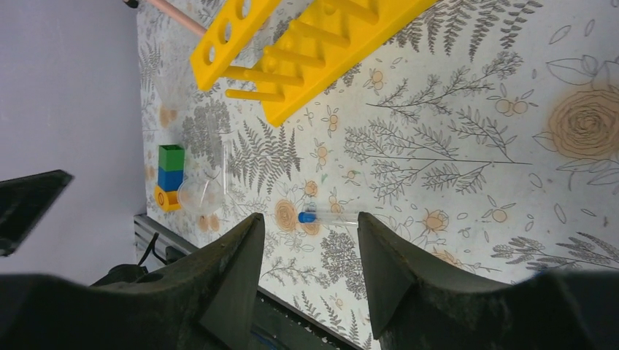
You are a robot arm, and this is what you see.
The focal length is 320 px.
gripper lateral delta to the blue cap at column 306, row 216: left by 6mm
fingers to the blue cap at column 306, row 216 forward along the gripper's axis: 107mm
